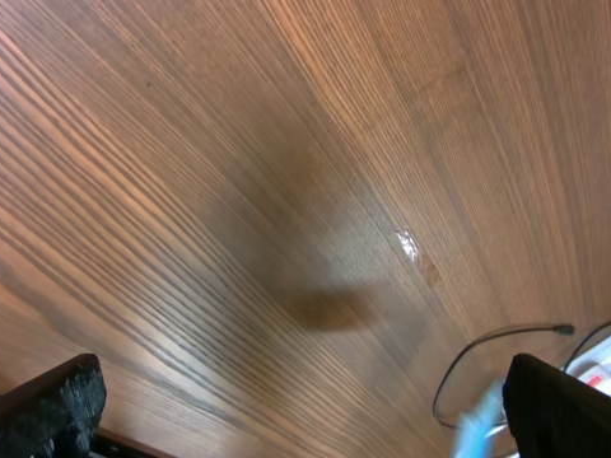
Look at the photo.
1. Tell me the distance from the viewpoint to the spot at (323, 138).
The spot at (323, 138) sits 296 mm from the camera.
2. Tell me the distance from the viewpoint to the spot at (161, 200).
The spot at (161, 200) sits 288 mm from the camera.
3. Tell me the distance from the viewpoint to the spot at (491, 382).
The spot at (491, 382) sits 556 mm from the camera.
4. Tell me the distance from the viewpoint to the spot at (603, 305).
The spot at (603, 305) sits 529 mm from the camera.
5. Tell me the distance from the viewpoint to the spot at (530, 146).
The spot at (530, 146) sits 352 mm from the camera.
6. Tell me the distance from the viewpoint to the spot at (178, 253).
The spot at (178, 253) sits 315 mm from the camera.
